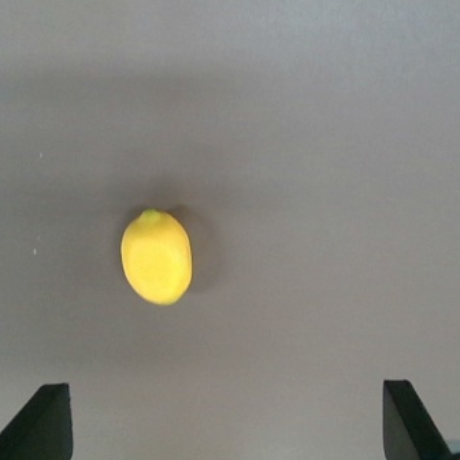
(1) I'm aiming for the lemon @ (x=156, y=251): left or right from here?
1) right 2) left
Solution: 2
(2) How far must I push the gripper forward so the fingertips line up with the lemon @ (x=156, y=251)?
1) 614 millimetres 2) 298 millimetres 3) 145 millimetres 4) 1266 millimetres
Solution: 2
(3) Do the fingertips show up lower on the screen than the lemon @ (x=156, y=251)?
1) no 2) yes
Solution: 2
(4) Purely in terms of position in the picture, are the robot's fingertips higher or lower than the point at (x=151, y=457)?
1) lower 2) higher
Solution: 2
